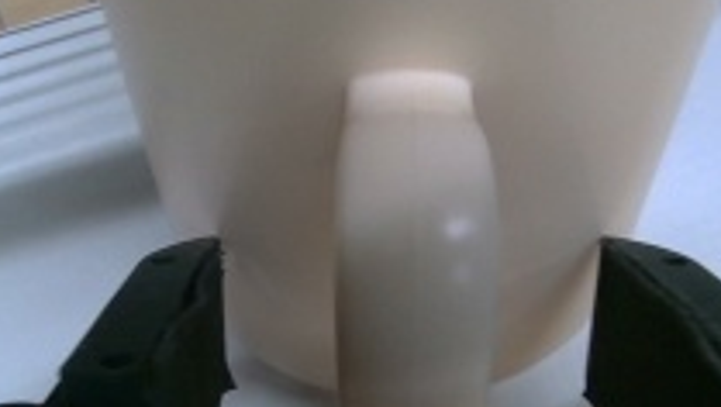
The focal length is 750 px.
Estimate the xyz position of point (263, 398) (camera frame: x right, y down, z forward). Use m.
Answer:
(-0.017, 0.034, 0.127)

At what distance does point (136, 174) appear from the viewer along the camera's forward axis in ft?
0.54

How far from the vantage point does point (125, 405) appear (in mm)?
68

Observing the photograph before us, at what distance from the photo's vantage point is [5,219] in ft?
0.51

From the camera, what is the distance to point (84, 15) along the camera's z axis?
19.9 centimetres

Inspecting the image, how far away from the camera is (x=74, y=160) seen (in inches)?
6.56

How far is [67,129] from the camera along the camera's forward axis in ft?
0.57

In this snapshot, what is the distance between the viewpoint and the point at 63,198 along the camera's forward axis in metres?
0.16

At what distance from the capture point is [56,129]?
173mm

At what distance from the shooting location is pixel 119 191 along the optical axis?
16.1cm
